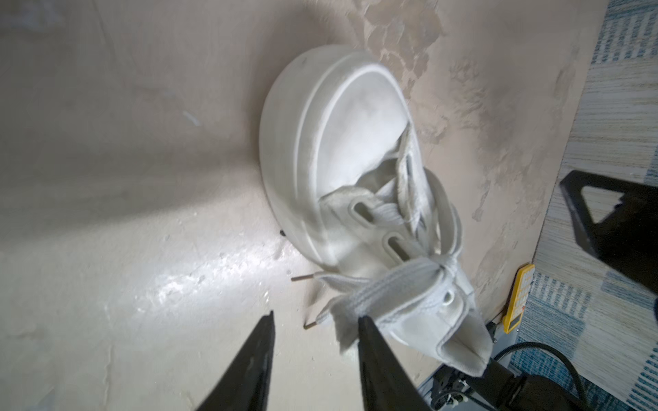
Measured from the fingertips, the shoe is 6 centimetres away.
